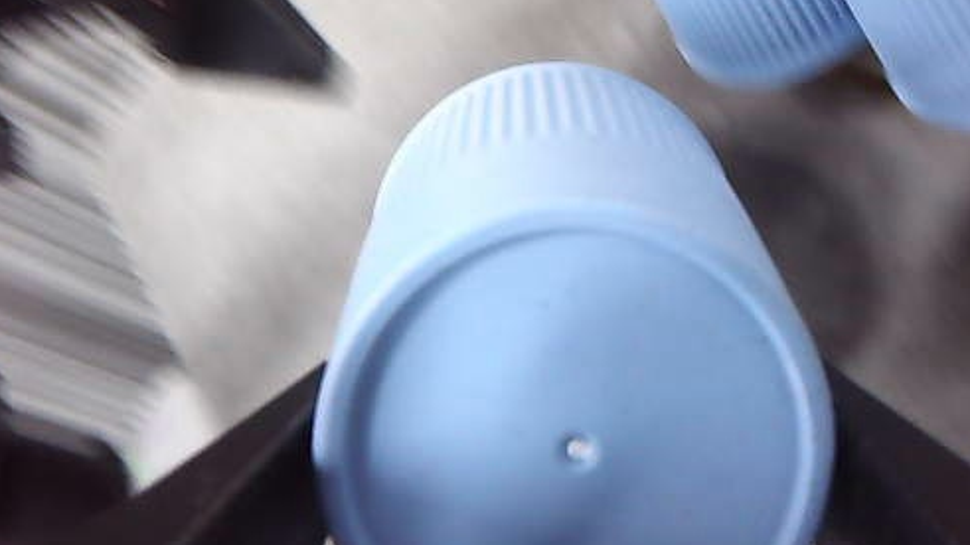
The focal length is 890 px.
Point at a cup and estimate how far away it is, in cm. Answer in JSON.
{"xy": [573, 443], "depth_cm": 8.8}
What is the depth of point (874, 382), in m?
0.268
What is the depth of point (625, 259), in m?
0.085
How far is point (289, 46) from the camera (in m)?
0.289
